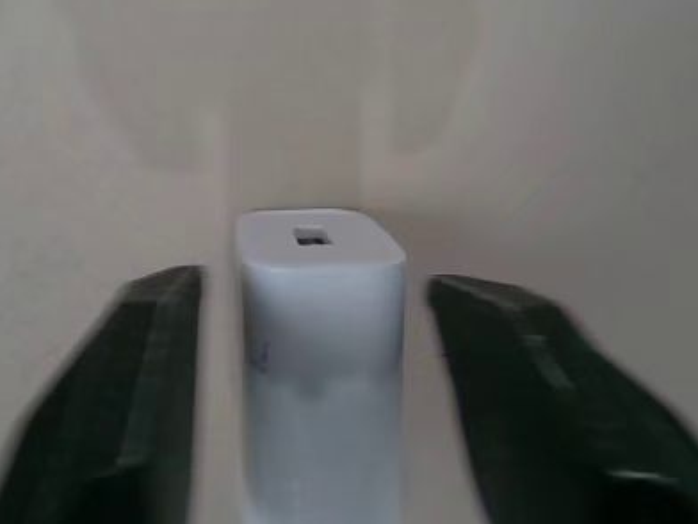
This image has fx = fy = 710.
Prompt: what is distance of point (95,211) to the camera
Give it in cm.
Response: 12.0 cm

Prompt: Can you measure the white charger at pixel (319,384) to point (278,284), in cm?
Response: 1.4 cm

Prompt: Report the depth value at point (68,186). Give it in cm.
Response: 11.8 cm

